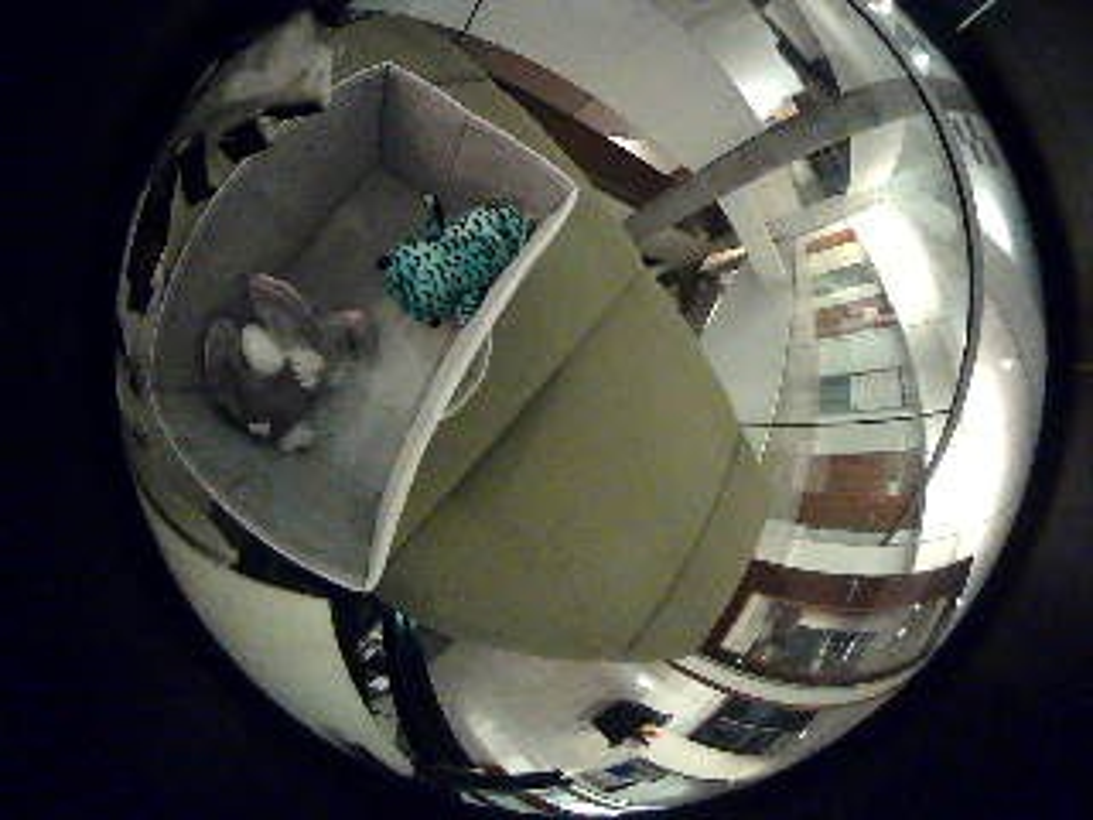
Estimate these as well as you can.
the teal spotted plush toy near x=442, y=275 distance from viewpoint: 0.213 meters
